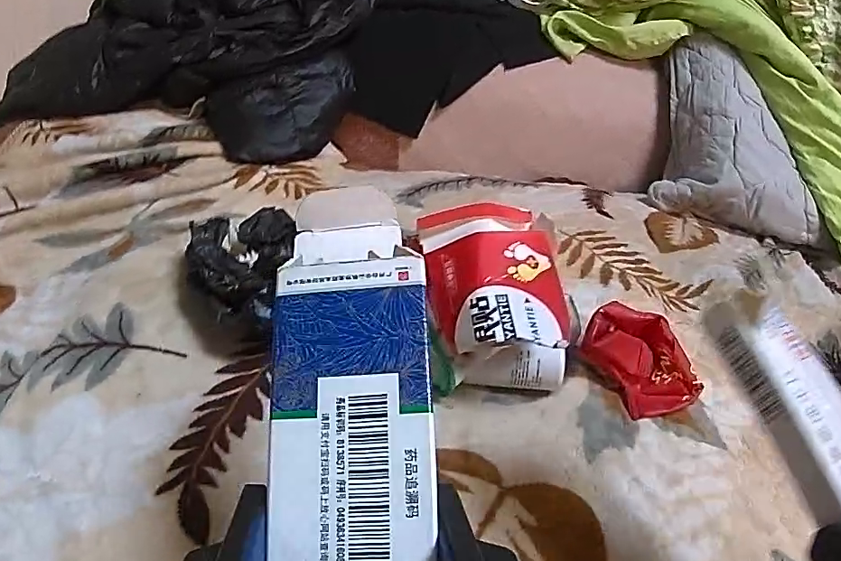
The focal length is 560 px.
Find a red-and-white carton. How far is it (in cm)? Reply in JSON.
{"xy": [499, 307], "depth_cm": 26.3}
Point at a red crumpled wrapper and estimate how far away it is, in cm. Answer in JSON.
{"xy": [643, 361], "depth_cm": 30.3}
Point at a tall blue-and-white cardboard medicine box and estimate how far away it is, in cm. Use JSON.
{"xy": [351, 479], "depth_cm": 10.7}
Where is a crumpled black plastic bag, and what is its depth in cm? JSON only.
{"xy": [228, 265], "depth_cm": 31.0}
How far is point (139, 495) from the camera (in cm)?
21.9
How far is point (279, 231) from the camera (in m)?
0.336
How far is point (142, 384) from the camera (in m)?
0.277
